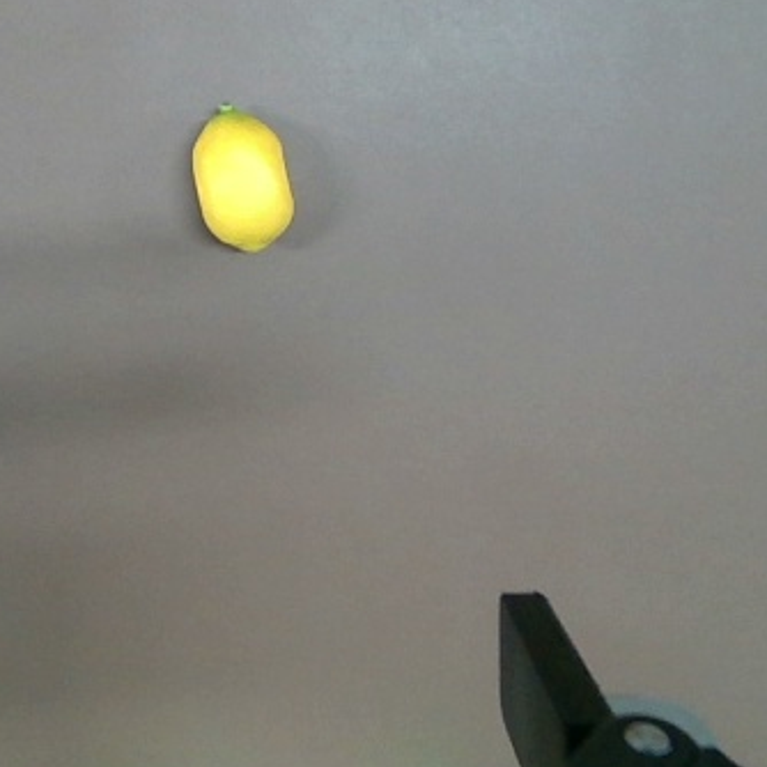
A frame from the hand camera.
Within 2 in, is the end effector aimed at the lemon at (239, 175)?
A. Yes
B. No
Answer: B
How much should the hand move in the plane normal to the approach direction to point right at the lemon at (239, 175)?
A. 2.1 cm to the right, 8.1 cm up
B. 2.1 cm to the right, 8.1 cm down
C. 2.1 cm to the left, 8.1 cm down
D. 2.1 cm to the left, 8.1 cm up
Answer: D
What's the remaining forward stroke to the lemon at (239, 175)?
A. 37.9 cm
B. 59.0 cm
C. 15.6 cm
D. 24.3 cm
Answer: A
